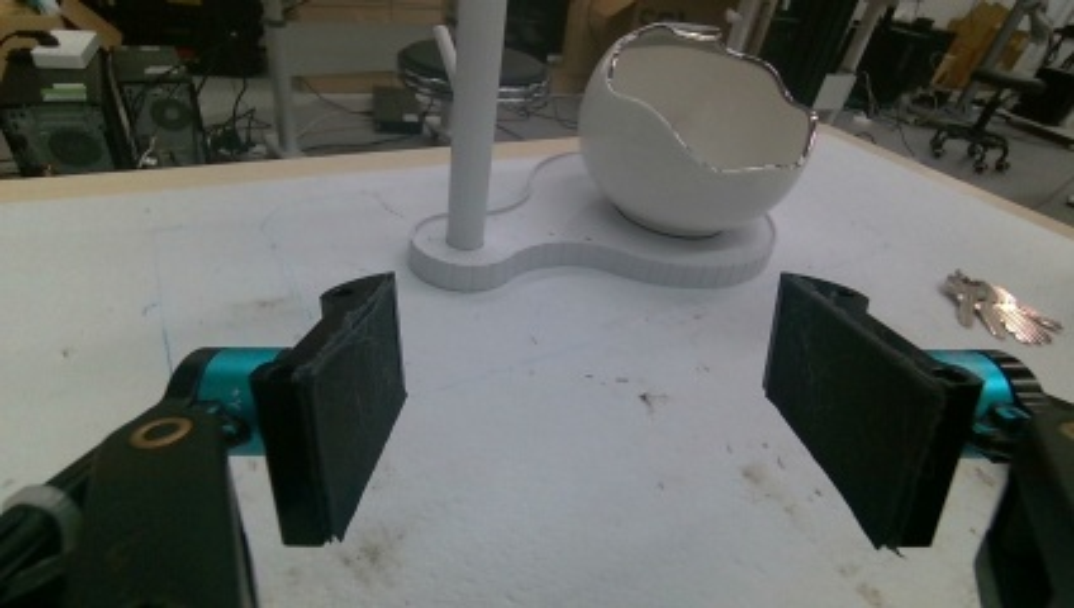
Would the white bowl go between two walls 60 millimeters apart?

no

